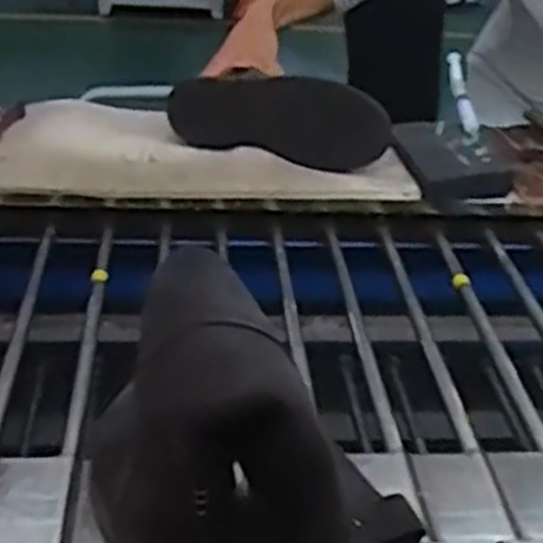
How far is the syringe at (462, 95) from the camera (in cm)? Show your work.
Edges: (450, 51), (472, 137)
True size ≈ 11.6 cm
Apparent size = √((472 - 450)² + (137 - 51)²) = 89 px
Focal length ≈ 910 px
Depth = focal length × true size / apparent size = 910 × 11.6 / 89 = 118.6 cm
